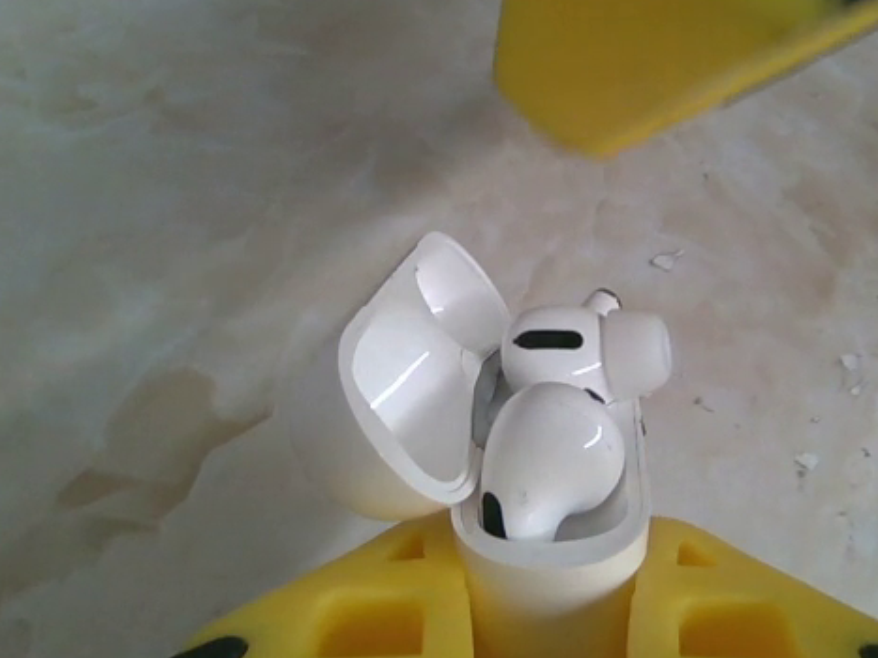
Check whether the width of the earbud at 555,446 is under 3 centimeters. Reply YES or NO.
YES

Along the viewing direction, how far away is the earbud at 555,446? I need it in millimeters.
The depth is 75 millimeters.

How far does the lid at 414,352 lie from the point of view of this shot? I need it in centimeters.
It's 8.7 centimeters away.

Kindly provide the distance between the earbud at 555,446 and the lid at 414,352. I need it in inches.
About 0.9 inches.

